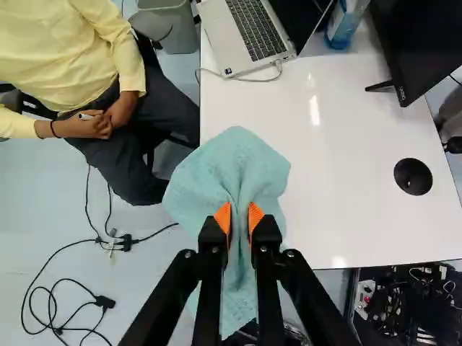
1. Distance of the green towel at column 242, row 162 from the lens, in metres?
About 0.194 m.
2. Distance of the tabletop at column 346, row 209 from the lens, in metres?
About 0.380 m.
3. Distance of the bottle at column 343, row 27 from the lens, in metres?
About 0.436 m.
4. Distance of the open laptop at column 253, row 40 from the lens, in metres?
About 0.502 m.
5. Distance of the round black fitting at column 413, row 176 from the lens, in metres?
About 0.389 m.
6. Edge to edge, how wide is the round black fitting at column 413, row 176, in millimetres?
About 88 mm.
